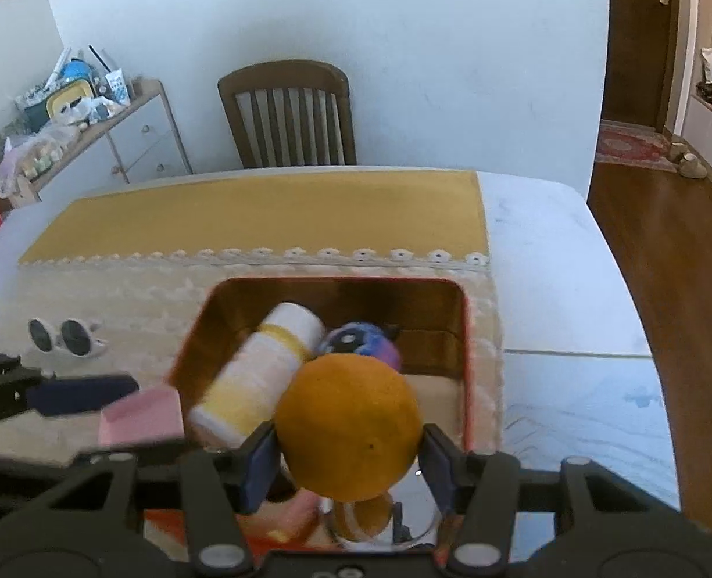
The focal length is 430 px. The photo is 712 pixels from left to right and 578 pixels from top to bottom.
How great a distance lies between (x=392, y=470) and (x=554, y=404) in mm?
200

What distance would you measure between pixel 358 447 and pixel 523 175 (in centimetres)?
124.9

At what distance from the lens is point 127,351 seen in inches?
14.09

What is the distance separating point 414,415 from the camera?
126 mm

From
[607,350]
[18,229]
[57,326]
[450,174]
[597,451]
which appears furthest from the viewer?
[18,229]

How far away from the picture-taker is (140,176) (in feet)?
3.60

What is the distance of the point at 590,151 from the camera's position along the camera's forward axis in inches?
43.02

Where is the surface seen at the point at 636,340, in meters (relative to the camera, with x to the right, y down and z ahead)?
(0.230, 0.037, 0.300)

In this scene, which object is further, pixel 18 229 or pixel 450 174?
pixel 18 229

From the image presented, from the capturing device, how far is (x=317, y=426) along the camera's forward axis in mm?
118

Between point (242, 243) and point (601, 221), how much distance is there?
1.70m

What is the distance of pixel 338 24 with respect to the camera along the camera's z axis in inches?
38.67

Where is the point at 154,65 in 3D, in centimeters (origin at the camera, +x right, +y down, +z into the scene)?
(-60.6, -70.3, 109.9)

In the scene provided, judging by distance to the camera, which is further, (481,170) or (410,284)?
(481,170)

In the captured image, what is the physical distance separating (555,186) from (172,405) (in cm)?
47.2

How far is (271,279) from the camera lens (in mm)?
305

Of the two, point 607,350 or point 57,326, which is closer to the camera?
point 607,350

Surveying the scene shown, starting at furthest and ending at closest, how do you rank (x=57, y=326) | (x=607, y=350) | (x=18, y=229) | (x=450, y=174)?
(x=18, y=229)
(x=450, y=174)
(x=57, y=326)
(x=607, y=350)

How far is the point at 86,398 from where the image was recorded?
0.550 feet

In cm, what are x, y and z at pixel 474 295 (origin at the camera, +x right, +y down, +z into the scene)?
(9.8, 0.5, 35.1)

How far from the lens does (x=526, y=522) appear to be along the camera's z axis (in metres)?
0.21

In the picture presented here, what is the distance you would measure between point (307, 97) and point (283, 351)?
99.8cm

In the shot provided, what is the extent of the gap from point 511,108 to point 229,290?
3.417 feet
